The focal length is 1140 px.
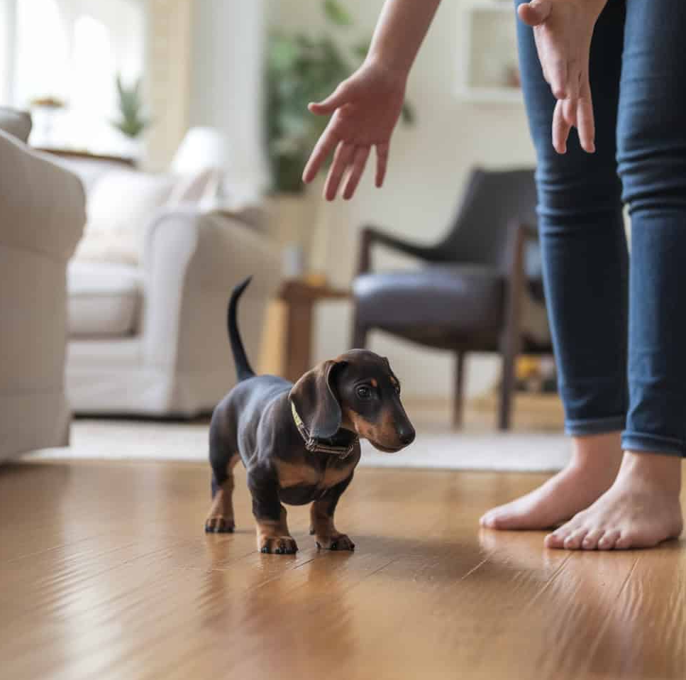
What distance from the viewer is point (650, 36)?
1.18 metres

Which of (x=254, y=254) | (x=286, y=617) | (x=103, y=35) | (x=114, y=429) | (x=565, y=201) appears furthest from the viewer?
(x=103, y=35)

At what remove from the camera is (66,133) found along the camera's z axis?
5119 mm

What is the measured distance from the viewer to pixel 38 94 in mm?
4673

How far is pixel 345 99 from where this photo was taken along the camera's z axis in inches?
52.0

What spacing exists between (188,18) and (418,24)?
166 inches

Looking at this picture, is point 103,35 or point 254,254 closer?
point 254,254

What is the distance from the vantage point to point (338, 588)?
0.94 meters

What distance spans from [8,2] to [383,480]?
3.34 metres

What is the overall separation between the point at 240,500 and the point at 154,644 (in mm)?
818

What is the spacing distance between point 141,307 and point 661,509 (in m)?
2.36

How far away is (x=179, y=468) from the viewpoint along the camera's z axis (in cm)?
203

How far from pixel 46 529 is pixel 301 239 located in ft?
16.3

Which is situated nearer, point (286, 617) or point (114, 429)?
point (286, 617)

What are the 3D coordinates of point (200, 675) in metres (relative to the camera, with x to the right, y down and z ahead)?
(-0.08, 0.19, 0.66)

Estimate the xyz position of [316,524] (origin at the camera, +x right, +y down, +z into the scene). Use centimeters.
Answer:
(-3, 19, 115)

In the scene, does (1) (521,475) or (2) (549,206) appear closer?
(2) (549,206)

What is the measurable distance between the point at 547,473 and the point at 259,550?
3.58 ft

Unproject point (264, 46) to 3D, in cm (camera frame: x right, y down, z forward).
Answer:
(-41, -153, 595)

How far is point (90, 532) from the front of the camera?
1.26m

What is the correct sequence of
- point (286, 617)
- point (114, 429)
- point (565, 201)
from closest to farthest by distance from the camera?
point (286, 617) → point (565, 201) → point (114, 429)

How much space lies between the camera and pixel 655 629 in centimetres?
81

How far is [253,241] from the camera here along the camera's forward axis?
369 centimetres
